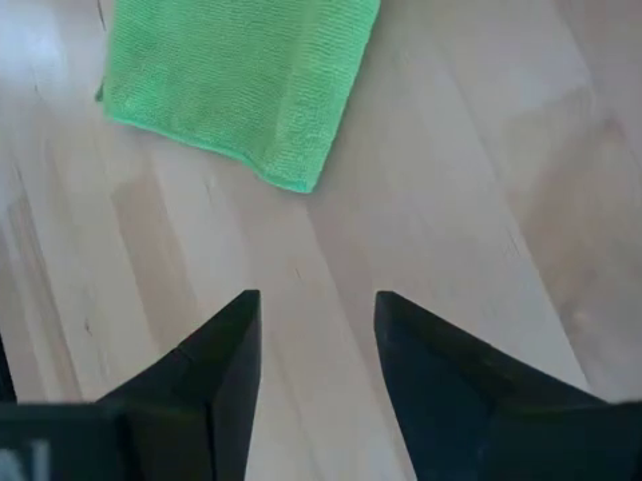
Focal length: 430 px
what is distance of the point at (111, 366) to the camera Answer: The camera is 0.309 m from the point at (111, 366).
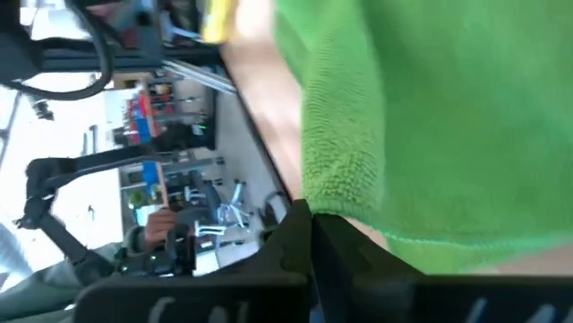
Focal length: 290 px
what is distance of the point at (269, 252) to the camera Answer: The camera is 0.063 m from the point at (269, 252).
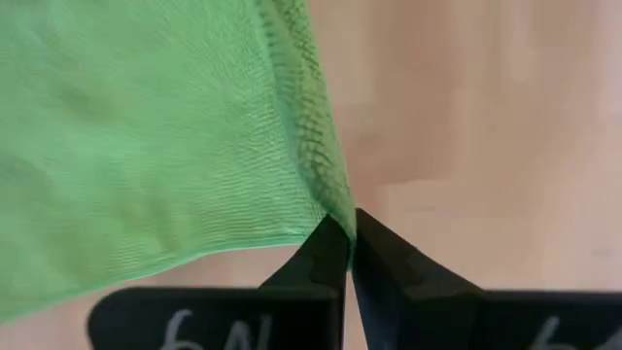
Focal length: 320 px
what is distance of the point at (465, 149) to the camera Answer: The camera is 0.186 m from the point at (465, 149).
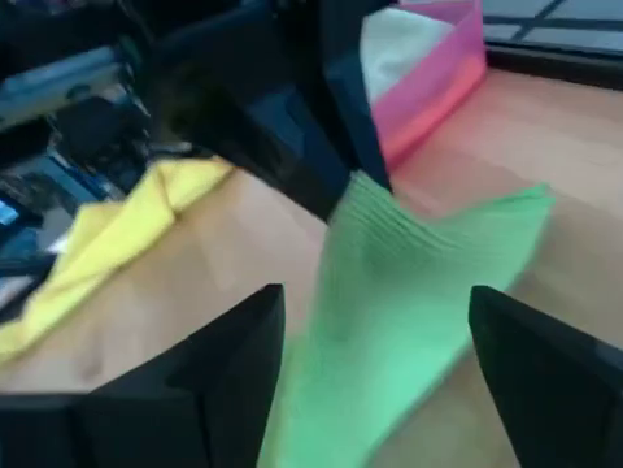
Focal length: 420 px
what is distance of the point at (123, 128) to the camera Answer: The camera is 0.512 m from the point at (123, 128).
